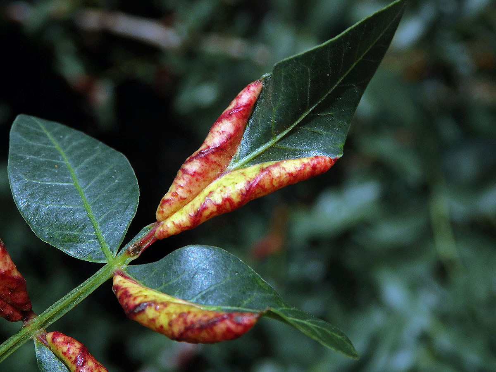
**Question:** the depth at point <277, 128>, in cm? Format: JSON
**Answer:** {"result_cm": 12.7}

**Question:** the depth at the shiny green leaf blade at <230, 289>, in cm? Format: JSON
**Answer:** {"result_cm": 11.4}

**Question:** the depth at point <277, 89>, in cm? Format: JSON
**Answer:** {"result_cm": 12.5}

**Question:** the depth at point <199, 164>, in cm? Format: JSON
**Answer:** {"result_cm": 12.6}

